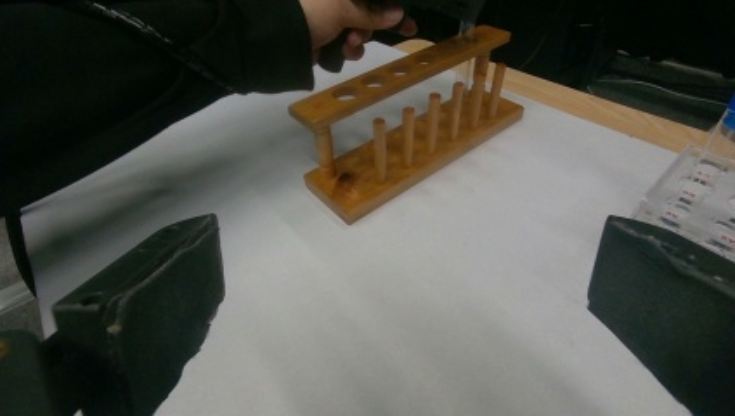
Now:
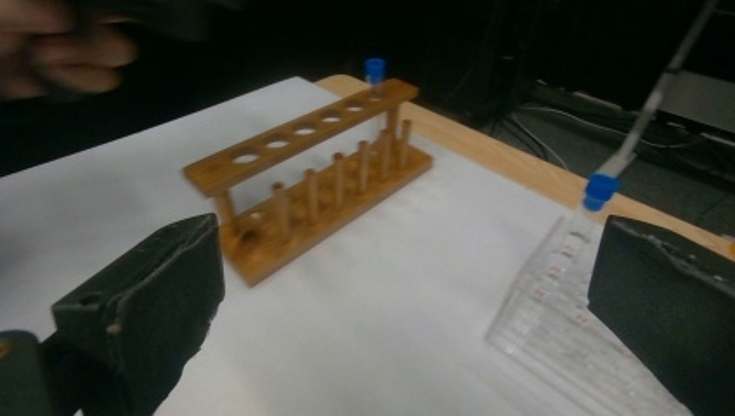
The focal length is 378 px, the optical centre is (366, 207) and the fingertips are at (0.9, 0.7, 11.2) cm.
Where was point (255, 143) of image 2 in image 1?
[355, 83]
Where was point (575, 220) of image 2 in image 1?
[704, 151]
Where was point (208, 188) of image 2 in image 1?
[314, 121]
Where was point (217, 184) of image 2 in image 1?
[322, 118]
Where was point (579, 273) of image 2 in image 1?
[721, 199]
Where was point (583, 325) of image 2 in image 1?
[731, 246]
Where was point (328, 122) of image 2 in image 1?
[422, 65]
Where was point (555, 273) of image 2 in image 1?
[689, 197]
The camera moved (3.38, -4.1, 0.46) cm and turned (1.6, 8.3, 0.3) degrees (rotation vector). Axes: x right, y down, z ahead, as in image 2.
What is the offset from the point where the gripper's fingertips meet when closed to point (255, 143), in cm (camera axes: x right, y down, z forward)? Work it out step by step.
In image 1: (355, 83)
Lens distortion: small
With the camera's turn undone = (355, 83) rotated by (-1.6, -8.3, -0.3) degrees = (299, 93)
Shift in y = 93 - 143 = -50 px
Pixels from centre = 93 - 207 = -114 px
Depth = (focal length * move down - pixels from centre * move ahead) / shift = (378 * (-4.1) - (-114) * 0.46) / (-50) = (-1549.8 - (-52.44)) / (-50) = -1497.36 / (-50) = 29.9 cm
Right of the camera = (x - centre x) * depth / focal length = (255 - 366) * 29.9 / 378 = -8.8 cm
Down from the camera = (y - centre y) * depth / focal length = (143 - 207) * 29.9 / 378 = -5.1 cm
From the fingertips = (right, down, depth) - fingertips = (-8.8, -5.1, 29.9) - (0.9, 0.7, 11.2) = (-9.7, -5.8, 18.7) cm
Between the fingers? no
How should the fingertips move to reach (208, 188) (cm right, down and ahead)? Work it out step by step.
In image 1: (314, 121)
Lens distortion: small
With the camera's turn undone = (314, 121) rotated by (-1.6, -8.3, -0.3) degrees = (257, 130)
Shift in y = 130 - 188 = -58 px
Pixels from centre = 130 - 207 = -77 px
Depth = (focal length * move down - pixels from centre * move ahead) / shift = (378 * (-4.1) - (-77) * 0.46) / (-58) = (-1549.8 - (-35.42)) / (-58) = -1514.38 / (-58) = 26.1 cm
Right of the camera = (x - centre x) * depth / focal length = (208 - 366) * 26.1 / 378 = -10.9 cm
Down from the camera = (y - centre y) * depth / focal length = (188 - 207) * 26.1 / 378 = -1.3 cm
From the fingertips = (right, down, depth) - fingertips = (-10.9, -1.3, 26.1) - (0.9, 0.7, 11.2) = (-11.8, -2.0, 14.9) cm
Between the fingers? no
